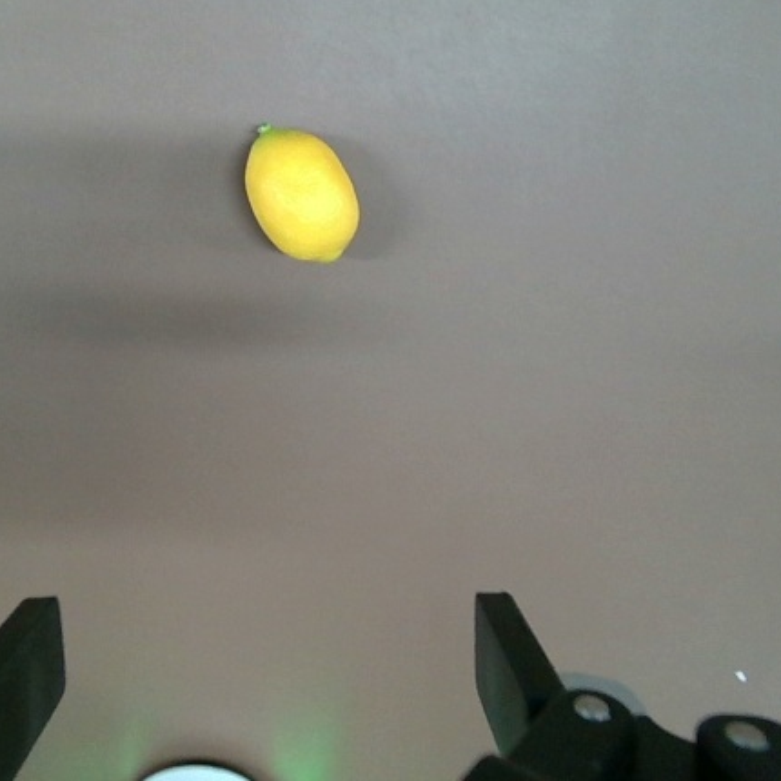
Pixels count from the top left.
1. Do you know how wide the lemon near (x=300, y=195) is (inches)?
Looks like 2.6 in.
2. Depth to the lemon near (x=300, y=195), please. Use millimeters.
Close to 388 mm.
